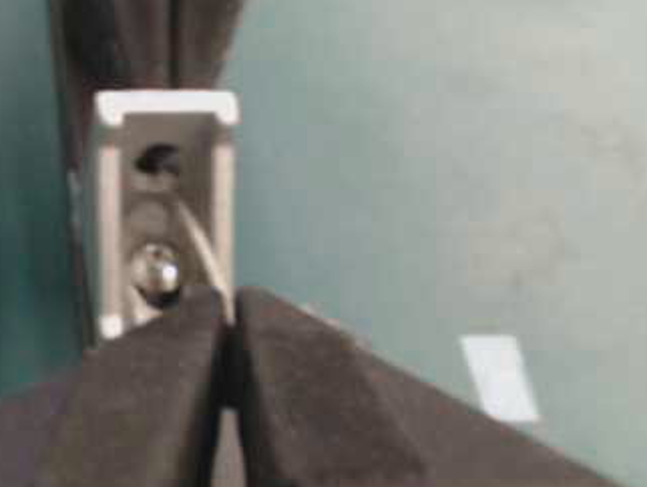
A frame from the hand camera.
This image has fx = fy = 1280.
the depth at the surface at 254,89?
Approx. 10.3 in.
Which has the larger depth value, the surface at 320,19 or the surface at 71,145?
The surface at 320,19.
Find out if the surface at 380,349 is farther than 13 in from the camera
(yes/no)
No.
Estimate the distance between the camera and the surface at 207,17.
Approx. 7.2 in.
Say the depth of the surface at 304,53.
Approx. 10.7 in.
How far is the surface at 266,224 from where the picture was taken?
Approx. 9.5 in.
